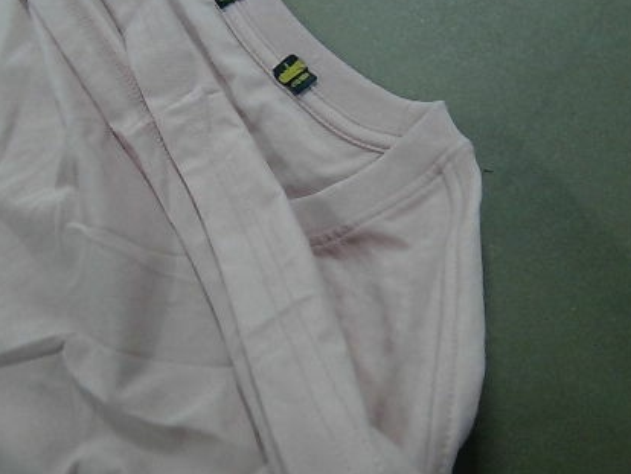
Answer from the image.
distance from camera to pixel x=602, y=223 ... 25.1 cm
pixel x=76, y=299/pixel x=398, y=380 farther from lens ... Pixel x=76, y=299
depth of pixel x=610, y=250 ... 24.8 cm
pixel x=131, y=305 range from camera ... 25.4 cm
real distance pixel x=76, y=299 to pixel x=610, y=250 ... 19.3 cm
